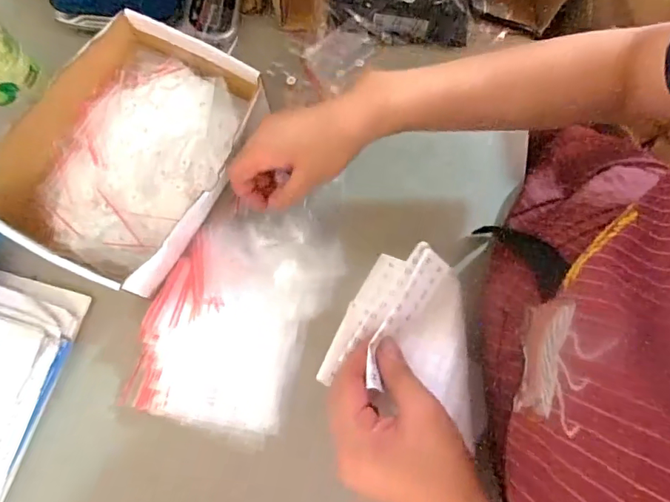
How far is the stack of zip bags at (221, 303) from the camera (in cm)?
43.3
